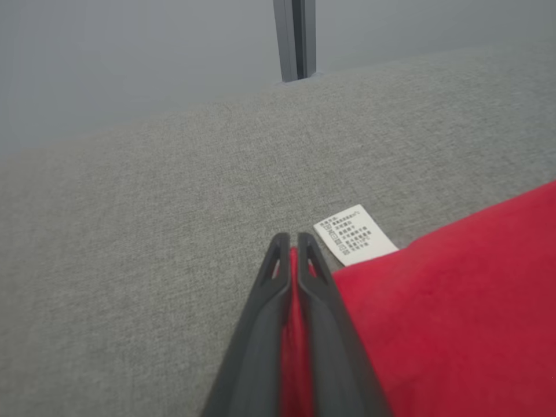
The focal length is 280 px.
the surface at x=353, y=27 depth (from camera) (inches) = 20
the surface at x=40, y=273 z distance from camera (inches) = 5
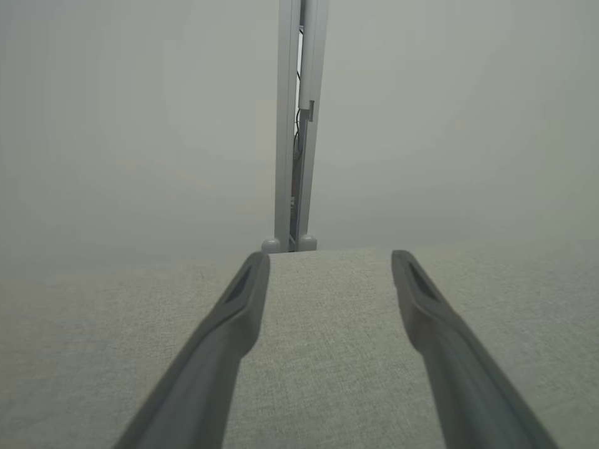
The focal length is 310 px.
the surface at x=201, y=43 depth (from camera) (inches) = 18
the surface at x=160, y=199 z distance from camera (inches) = 22
